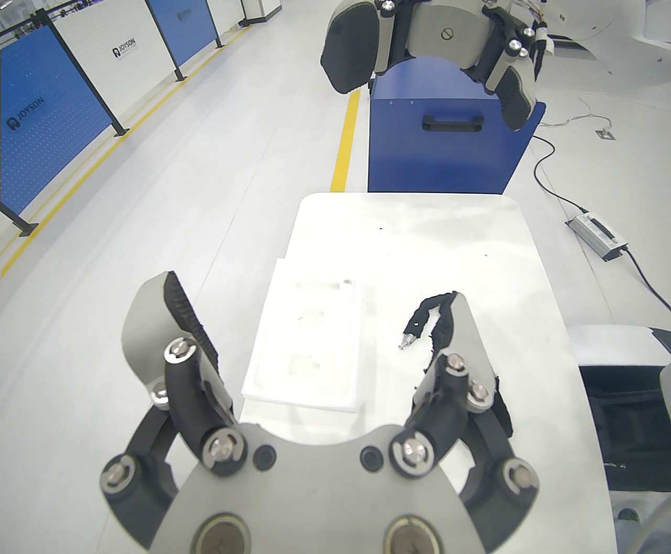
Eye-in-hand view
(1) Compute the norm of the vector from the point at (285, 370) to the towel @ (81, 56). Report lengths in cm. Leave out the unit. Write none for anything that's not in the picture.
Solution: none
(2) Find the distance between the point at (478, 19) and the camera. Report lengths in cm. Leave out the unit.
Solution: 15.3
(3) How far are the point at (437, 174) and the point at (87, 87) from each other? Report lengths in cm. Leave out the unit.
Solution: 337.1
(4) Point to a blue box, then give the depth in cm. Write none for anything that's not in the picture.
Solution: (446, 152), 65.6cm
